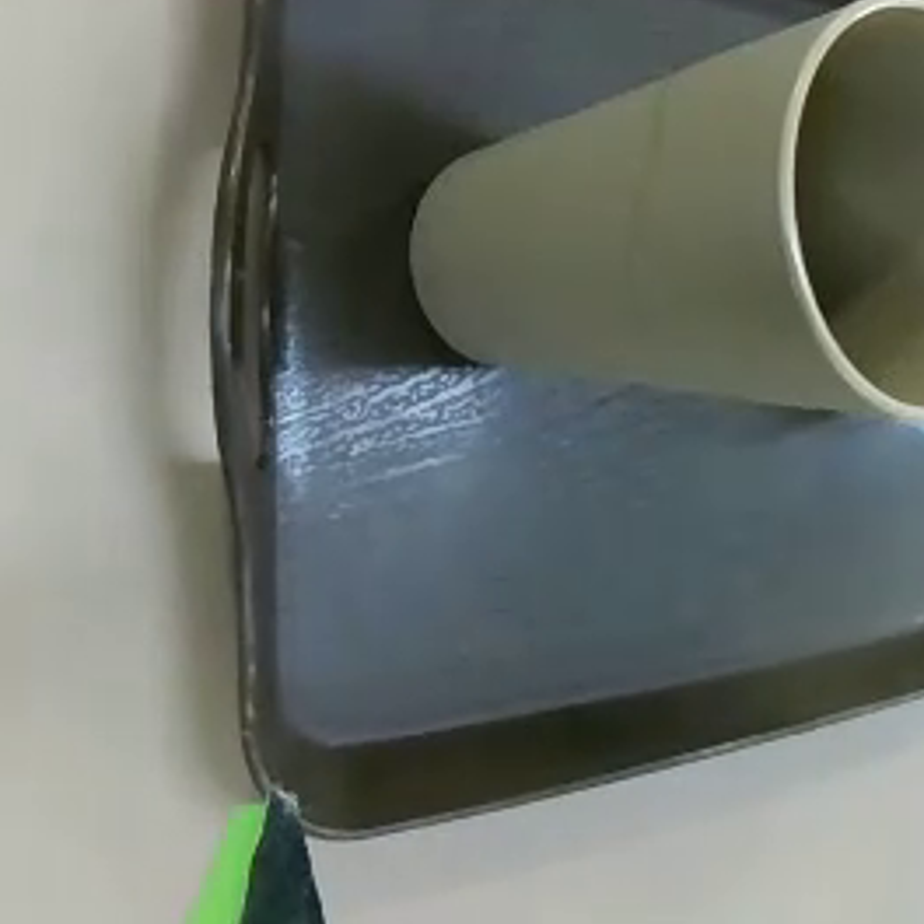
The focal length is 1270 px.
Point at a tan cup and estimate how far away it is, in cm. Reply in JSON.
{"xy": [750, 215], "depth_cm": 22.7}
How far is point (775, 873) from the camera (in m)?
0.464
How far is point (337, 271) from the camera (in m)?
0.346
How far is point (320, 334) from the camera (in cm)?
34.2
